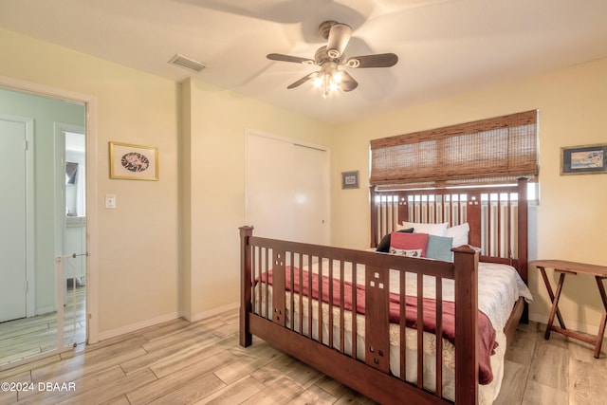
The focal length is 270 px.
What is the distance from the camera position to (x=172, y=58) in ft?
7.62

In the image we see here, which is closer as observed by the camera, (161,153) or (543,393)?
(543,393)

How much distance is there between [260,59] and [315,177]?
2039mm

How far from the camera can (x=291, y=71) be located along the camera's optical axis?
2.55m

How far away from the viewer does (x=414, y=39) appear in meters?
2.02

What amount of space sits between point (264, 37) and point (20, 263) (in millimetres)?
3333

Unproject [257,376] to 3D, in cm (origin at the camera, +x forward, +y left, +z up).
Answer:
(182, 31, -119)

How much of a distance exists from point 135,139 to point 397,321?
2.67 m

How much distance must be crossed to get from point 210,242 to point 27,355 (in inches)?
61.6

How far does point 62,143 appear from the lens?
2980 mm

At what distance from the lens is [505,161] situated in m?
2.79

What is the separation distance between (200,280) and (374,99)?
9.28 feet

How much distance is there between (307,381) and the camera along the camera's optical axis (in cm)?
177

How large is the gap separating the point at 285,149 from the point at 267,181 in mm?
549

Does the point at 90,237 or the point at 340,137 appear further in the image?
the point at 340,137

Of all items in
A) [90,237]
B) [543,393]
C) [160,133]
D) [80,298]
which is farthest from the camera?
[80,298]

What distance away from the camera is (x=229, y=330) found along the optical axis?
98.3 inches

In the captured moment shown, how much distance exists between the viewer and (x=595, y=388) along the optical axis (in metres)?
1.67

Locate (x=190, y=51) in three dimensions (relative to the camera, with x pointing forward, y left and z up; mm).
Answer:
(2225, 945, 1258)

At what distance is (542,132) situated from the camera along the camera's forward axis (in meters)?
2.60

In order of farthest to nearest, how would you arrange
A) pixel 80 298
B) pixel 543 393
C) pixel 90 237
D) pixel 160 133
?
pixel 80 298 → pixel 160 133 → pixel 90 237 → pixel 543 393

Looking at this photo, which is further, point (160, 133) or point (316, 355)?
point (160, 133)

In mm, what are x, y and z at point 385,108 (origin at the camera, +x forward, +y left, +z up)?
(3531, -1086, 1243)
